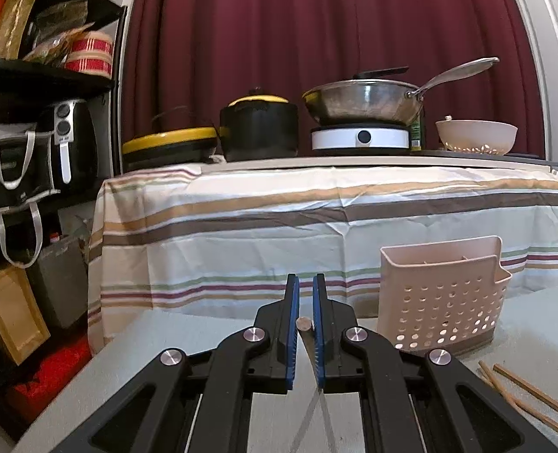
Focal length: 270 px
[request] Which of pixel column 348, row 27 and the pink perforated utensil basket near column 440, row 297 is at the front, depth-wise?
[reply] The pink perforated utensil basket near column 440, row 297.
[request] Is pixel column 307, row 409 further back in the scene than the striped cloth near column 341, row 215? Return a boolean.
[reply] False
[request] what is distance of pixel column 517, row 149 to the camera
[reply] 65.1 centimeters.
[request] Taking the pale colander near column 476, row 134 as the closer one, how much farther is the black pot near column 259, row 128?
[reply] 16.7 centimeters.
